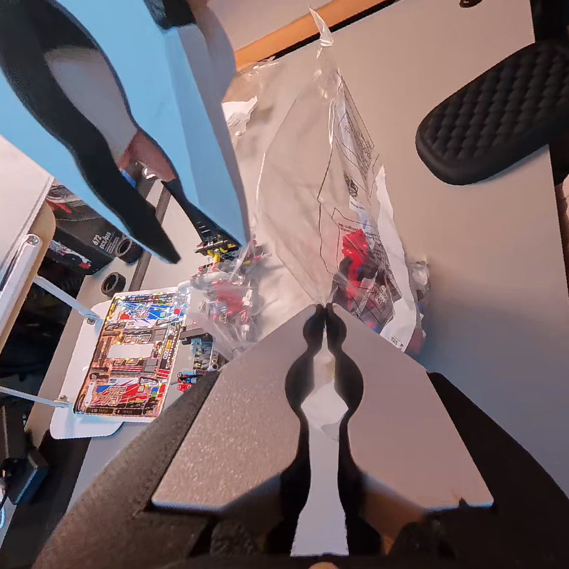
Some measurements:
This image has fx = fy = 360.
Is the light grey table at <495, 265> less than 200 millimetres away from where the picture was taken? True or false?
false
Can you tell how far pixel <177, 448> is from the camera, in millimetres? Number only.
73
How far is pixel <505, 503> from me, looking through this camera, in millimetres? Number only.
55
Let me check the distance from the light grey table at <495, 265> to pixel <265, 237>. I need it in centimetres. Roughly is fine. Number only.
30
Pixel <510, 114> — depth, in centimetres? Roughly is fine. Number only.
38
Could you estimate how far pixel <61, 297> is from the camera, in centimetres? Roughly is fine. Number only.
56
